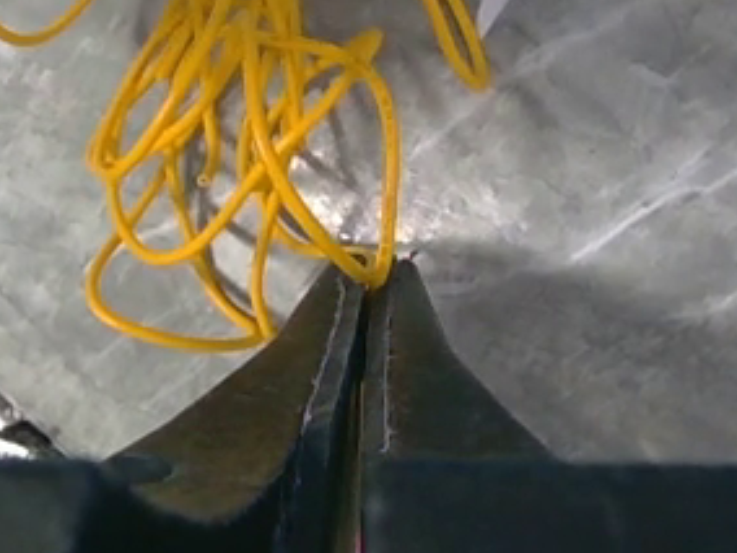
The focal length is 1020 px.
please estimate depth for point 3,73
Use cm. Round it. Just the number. 19
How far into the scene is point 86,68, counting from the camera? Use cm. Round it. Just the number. 19
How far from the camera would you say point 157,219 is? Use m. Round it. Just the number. 0.18
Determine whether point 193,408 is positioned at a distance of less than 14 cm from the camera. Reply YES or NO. YES.
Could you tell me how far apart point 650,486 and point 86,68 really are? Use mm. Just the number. 170
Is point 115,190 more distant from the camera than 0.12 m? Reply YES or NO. YES.
